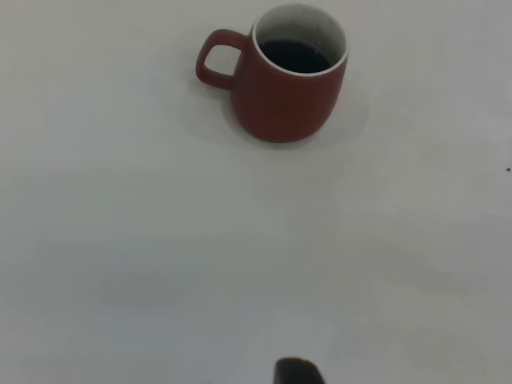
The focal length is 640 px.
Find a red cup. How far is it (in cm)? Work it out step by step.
Location: (281, 104)
Endpoints: (235, 109), (332, 18)
Size in the image = sqrt((332 - 235)^2 + (109 - 18)^2) = 133 px
True size ≈ 11.0 cm
Depth = focal length * true size / size in the image = 640 * 11.0 / 133 = 52.9 cm
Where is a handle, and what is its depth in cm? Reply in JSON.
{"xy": [221, 37], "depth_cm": 54.7}
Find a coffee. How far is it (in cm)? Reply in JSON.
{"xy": [295, 56], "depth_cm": 56.9}
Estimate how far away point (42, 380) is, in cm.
48.4
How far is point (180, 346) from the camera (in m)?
0.50
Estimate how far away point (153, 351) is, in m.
0.50
